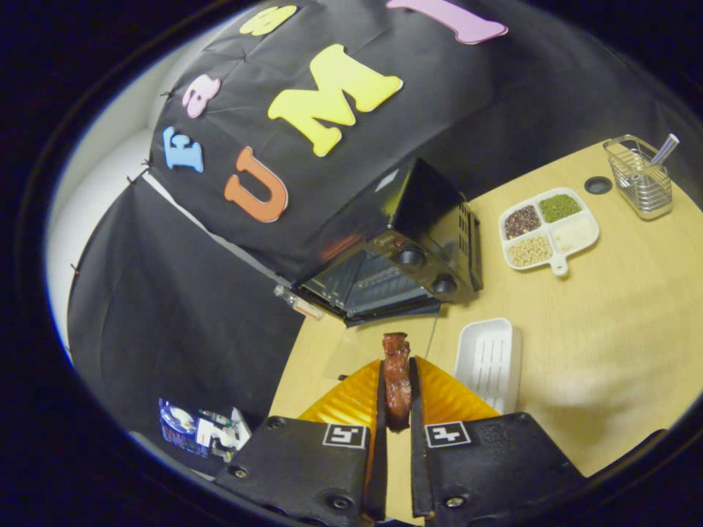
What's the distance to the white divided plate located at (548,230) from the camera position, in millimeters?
Roughly 261 mm.

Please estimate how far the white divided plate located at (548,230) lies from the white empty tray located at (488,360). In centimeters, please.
Roughly 24.1 cm.

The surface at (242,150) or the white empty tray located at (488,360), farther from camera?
The surface at (242,150).

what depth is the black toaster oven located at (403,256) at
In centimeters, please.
Roughly 28.4 cm.

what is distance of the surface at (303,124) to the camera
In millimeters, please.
Roughly 571 mm.

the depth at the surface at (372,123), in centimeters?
Roughly 50.8 cm.

